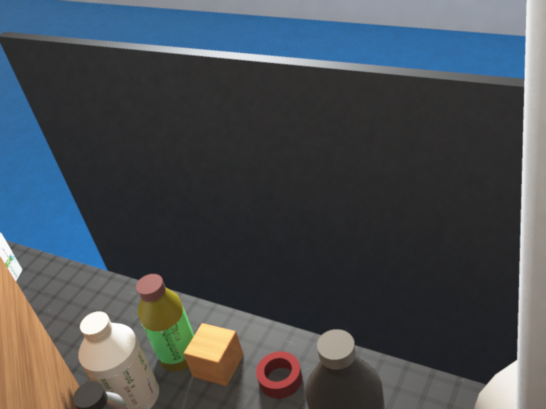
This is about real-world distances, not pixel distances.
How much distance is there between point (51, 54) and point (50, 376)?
77.7 cm

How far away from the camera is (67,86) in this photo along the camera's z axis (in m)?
1.28

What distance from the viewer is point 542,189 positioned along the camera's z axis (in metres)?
0.34

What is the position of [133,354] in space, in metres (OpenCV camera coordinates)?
(-0.149, 0.161, 0.705)

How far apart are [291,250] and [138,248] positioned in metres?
0.45

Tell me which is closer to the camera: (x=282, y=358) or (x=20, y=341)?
(x=20, y=341)

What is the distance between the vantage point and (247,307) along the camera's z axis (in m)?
1.49

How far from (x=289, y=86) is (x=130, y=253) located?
0.74m

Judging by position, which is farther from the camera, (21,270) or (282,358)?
(21,270)

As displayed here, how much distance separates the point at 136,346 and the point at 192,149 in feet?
1.89

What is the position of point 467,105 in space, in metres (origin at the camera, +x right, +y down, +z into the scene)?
(0.263, -0.134, 0.893)

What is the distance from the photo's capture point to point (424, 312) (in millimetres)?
1212

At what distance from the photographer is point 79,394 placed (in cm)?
64.2

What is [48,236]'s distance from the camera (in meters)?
2.59

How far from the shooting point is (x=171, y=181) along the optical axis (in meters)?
1.32

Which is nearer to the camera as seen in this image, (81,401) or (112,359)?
(81,401)

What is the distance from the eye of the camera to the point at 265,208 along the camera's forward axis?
123.6cm
